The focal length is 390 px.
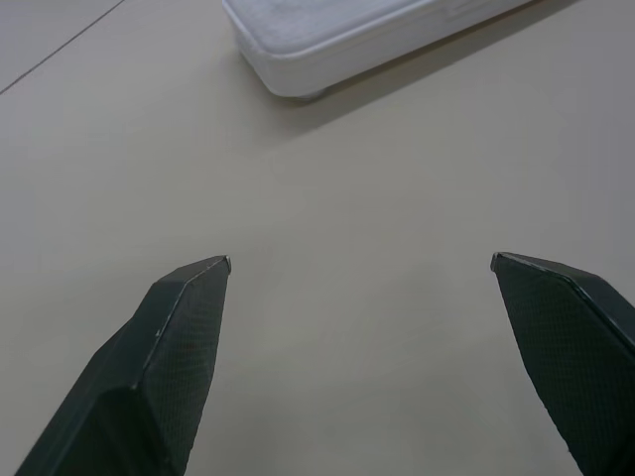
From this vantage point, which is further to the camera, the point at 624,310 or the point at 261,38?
the point at 261,38

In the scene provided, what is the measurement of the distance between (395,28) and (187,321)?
142 millimetres

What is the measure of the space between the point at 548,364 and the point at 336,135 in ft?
0.40

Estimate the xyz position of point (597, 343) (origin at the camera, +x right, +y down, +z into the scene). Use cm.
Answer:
(4.5, 1.7, 6.3)

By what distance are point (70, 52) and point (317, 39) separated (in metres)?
0.19

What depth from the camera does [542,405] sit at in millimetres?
80

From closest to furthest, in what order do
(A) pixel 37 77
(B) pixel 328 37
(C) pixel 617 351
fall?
(C) pixel 617 351 → (B) pixel 328 37 → (A) pixel 37 77

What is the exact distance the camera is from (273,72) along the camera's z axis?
0.513 ft

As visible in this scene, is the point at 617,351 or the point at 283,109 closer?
the point at 617,351

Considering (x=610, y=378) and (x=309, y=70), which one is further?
(x=309, y=70)

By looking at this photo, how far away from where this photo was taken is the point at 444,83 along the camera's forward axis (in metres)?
0.17

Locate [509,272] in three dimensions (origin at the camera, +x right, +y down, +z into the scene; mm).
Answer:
(46, 8, 93)

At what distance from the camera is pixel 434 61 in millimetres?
181

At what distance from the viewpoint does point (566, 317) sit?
7.1 centimetres

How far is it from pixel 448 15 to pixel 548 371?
14.8cm

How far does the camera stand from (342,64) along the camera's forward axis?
0.16 metres

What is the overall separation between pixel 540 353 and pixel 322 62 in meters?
0.13

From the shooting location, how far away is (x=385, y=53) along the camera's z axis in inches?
6.43

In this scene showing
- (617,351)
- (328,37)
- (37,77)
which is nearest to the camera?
(617,351)

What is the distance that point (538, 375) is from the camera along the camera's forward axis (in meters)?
0.08

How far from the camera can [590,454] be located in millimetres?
65

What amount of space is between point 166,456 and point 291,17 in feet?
0.52

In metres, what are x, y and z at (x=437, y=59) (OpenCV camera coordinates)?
(0.056, -0.084, 0.181)
